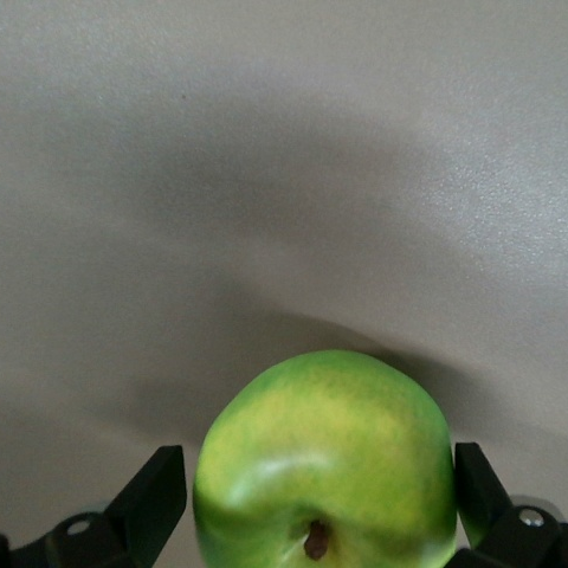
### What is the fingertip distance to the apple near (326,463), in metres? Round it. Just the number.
0.05

